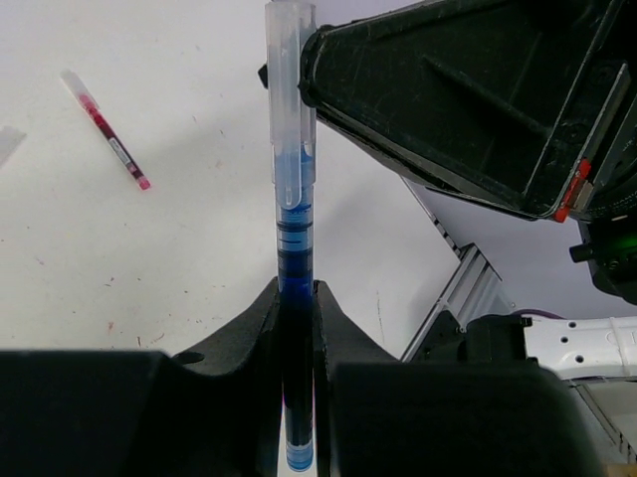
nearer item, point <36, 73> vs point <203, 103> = point <36, 73>
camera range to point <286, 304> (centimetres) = 11.1
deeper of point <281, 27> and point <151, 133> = point <151, 133>
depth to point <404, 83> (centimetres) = 9.6
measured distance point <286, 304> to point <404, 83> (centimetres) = 6.6
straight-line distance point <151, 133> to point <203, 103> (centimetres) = 8.8
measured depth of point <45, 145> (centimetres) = 35.6
